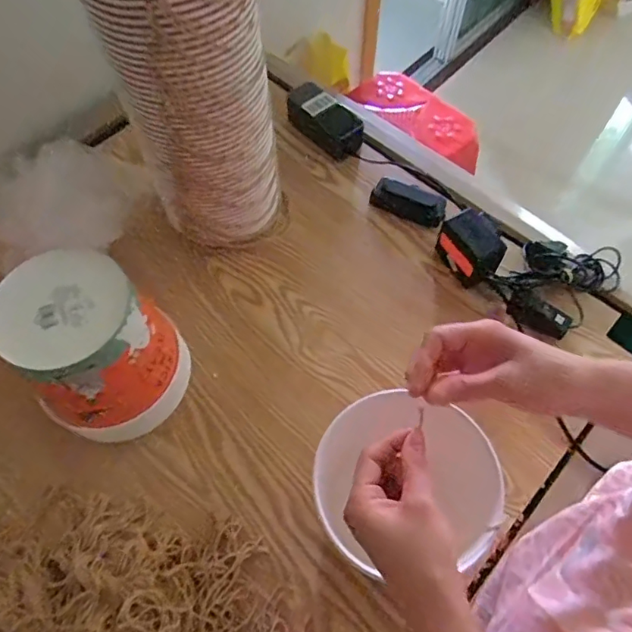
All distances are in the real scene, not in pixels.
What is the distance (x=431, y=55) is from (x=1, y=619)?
2507 millimetres

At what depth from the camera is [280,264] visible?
0.710 meters

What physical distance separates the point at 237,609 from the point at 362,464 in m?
0.251

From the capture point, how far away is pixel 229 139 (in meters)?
0.561

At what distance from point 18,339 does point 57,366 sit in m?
0.053

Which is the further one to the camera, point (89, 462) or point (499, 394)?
point (89, 462)

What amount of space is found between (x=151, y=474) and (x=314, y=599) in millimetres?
220

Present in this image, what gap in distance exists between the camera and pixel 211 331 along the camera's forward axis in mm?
649

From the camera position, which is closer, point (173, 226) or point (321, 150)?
point (173, 226)

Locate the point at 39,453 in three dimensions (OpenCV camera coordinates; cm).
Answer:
(-31.5, 15.7, 58.0)

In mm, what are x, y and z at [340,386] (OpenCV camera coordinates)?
(30, 87, 621)

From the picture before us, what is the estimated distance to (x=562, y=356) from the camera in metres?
0.360

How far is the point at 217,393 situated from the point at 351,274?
0.800 ft

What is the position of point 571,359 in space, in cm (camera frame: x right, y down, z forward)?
(18.2, 3.1, 36.1)

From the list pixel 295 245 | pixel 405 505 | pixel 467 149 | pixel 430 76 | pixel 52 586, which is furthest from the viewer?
pixel 430 76

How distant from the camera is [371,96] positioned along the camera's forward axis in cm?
118.2

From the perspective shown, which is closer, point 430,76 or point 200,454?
point 200,454

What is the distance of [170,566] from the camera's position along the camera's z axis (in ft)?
1.640

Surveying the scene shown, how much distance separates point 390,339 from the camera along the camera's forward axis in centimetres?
64.7

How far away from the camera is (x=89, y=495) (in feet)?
1.807

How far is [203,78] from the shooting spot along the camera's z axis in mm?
489

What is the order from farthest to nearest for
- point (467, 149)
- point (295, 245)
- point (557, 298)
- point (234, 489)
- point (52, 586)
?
point (467, 149), point (295, 245), point (557, 298), point (234, 489), point (52, 586)

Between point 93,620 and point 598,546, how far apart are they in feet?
1.417
